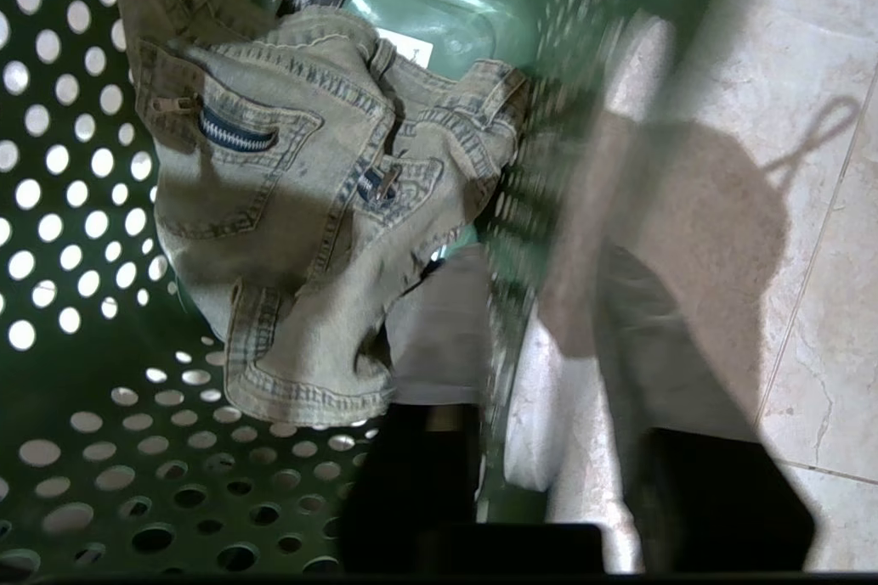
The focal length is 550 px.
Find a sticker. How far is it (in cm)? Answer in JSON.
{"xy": [414, 48], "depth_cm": 40.6}
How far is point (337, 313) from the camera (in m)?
0.293
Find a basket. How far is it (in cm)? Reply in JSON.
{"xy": [120, 477], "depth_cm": 26.2}
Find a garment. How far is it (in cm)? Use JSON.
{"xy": [335, 153], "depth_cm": 36.7}
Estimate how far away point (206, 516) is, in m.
0.249
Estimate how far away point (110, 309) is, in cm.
34.8
